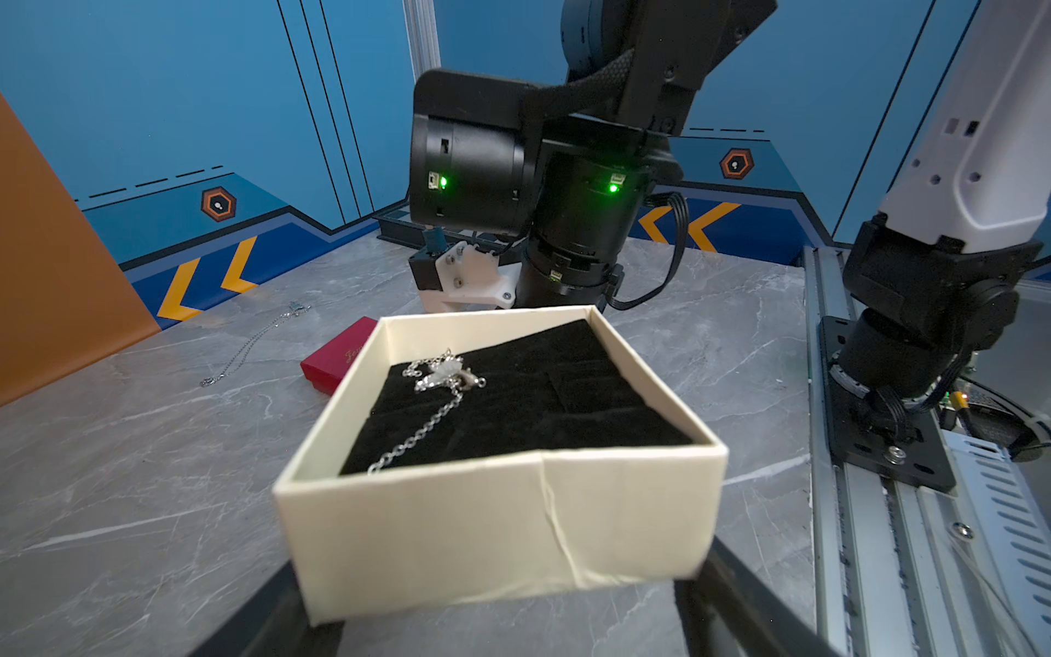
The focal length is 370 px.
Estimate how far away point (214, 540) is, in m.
0.264
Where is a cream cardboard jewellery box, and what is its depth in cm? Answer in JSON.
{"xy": [527, 523], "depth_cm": 6.4}
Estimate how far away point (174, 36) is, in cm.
46.1
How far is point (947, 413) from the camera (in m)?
0.312
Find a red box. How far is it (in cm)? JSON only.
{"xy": [326, 363], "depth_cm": 35.6}
